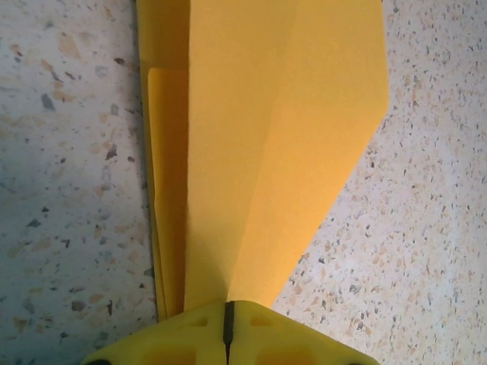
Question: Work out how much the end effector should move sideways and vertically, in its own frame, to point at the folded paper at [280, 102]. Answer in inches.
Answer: 0.5 to the right, 1.9 up

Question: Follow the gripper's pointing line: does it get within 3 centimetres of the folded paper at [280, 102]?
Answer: No

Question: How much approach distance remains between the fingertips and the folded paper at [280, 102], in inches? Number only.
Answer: 1.3

